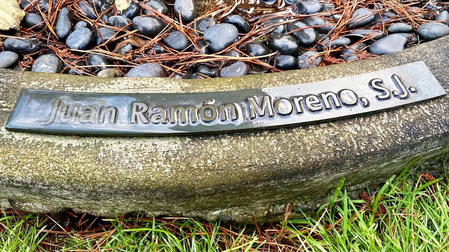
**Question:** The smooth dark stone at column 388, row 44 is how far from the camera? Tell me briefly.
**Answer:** Approximately 48.8 cm.

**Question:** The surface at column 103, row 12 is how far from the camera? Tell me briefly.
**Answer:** Approximately 53.6 cm.

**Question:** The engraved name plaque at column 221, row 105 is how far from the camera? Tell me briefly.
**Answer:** Approximately 37.8 cm.

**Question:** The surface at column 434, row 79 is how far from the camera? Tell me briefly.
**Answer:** Approximately 40.0 cm.

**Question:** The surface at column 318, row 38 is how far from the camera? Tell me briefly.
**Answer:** Approximately 51.8 cm.

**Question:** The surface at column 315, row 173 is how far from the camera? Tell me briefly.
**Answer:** Approximately 37.6 cm.

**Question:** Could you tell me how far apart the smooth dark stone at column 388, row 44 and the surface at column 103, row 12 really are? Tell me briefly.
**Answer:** Straight line: 39.3 cm.

